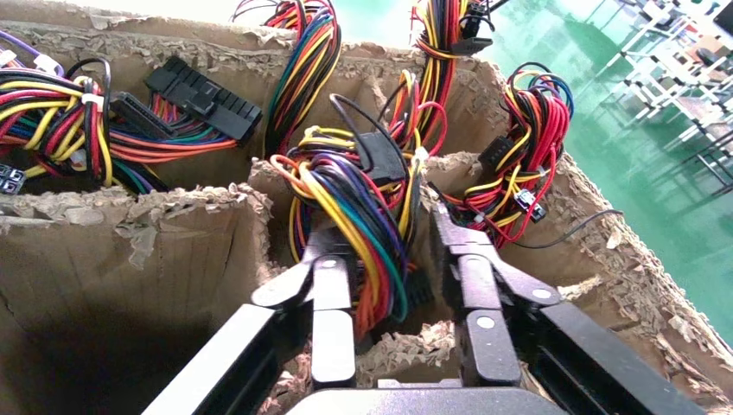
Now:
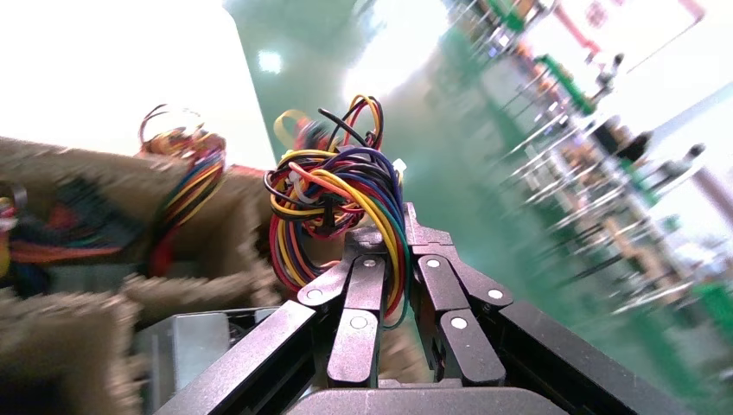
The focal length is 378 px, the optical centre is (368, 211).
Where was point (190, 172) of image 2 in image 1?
[299, 43]
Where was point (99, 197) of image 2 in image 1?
[201, 79]
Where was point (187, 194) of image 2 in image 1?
[300, 73]
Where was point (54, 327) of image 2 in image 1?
[183, 237]
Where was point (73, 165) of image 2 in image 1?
[163, 40]
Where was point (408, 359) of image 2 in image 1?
[631, 250]
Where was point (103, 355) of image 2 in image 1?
[247, 270]
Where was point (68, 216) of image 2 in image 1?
[171, 105]
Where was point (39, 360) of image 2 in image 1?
[179, 294]
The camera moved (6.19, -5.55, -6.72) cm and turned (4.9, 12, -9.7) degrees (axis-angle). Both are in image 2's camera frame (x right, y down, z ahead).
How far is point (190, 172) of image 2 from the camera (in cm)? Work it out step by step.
Match in image 1: (299, 43)
Lens distortion: small
Corrected for the turn = (299, 43) rotated by (-4.9, -12, 9.7) degrees = (245, 57)
Parallax in y = 57 - 172 = -115 px
Pixels from centre = 57 - 211 = -154 px
Depth = (focal length · move down - pixels from centre · move ahead) / parallax = (378 · (-5.55) - (-154) · (-6.72)) / (-115) = (-2097.9 - 1034.88) / (-115) = -3132.78 / (-115) = 27.2 cm
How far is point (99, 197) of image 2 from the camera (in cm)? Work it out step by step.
Match in image 1: (201, 79)
Lens distortion: small
Corrected for the turn = (201, 79) rotated by (-4.9, -12, 9.7) degrees = (128, 66)
Parallax in y = 66 - 197 = -131 px
Pixels from centre = 66 - 211 = -145 px
Depth = (focal length · move down - pixels from centre · move ahead) / parallax = (378 · (-5.55) - (-145) · (-6.72)) / (-131) = (-2097.9 - 974.4) / (-131) = -3072.3 / (-131) = 23.5 cm
